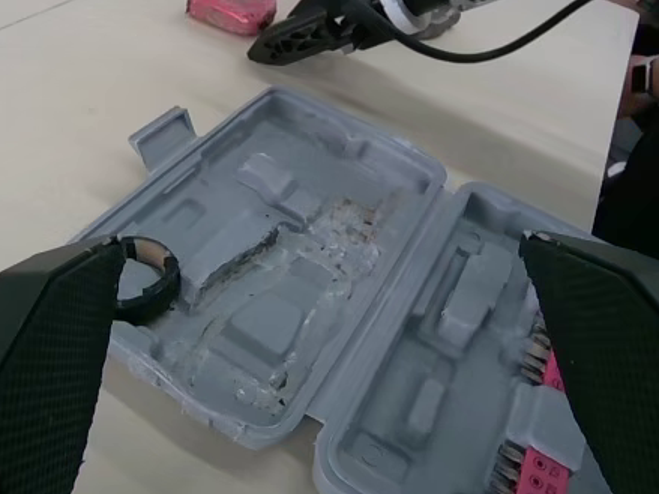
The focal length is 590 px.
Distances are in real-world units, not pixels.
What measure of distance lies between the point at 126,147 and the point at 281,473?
0.648 feet

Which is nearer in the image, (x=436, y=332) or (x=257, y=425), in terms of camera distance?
(x=257, y=425)

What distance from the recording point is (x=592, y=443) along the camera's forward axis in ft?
0.291

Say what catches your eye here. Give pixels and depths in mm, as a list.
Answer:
- case (296, 296): 270 mm

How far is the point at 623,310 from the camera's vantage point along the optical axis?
0.256 ft

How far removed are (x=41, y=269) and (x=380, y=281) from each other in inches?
8.54

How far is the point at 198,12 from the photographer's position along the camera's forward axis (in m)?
0.438

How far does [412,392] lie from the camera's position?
246 mm

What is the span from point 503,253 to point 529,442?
10.5cm

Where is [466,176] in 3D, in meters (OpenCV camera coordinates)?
(0.084, -0.044, 0.375)

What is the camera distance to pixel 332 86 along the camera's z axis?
1.357ft

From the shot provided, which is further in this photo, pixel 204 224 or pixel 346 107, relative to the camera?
pixel 346 107

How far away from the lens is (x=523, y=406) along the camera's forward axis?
0.247 m

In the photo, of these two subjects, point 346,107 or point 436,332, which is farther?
point 346,107

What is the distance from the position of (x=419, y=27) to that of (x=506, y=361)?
20.9 cm

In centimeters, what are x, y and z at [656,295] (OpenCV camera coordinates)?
(3.8, 0.6, 7.3)

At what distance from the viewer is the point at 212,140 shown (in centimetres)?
31.3

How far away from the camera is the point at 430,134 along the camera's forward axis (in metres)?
0.398
